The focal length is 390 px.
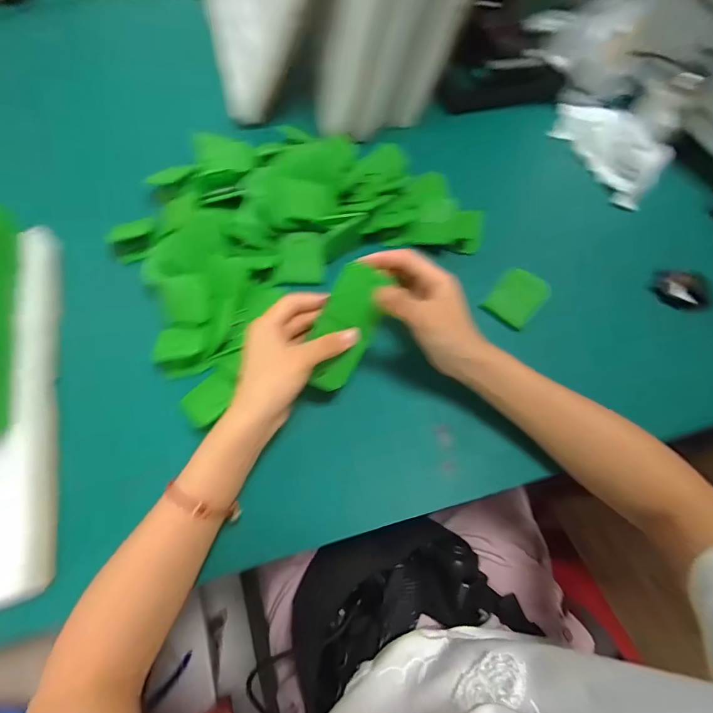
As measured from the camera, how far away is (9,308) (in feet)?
1.175

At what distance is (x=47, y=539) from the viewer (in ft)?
1.025

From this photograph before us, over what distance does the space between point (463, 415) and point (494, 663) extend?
191 mm

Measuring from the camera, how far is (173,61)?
739 mm

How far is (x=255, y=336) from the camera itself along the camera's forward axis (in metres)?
0.310

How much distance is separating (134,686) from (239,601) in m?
0.745

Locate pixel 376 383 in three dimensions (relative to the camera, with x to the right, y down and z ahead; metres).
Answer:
(0.019, 0.026, 0.373)

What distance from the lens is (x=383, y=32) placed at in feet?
1.355

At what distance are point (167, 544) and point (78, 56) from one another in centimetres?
90.3

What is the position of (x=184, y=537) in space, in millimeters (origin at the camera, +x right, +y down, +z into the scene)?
(-127, 133, 287)

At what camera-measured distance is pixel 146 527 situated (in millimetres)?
276

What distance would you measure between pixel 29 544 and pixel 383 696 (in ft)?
0.979

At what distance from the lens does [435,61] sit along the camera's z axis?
481 mm

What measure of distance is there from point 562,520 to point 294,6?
2.497ft

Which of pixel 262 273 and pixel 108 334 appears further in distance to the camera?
pixel 108 334

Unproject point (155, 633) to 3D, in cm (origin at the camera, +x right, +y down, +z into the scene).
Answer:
(-13.9, 19.1, 26.8)

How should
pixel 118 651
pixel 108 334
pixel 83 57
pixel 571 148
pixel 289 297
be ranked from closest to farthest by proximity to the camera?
pixel 118 651 → pixel 289 297 → pixel 571 148 → pixel 83 57 → pixel 108 334

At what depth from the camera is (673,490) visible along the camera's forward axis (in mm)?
303

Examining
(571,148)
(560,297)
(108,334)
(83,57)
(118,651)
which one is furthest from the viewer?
(108,334)

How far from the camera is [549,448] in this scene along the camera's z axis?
1.140ft

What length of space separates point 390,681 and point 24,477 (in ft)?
1.123

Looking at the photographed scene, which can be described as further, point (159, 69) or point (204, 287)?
point (159, 69)

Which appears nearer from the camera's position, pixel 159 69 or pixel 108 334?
pixel 159 69
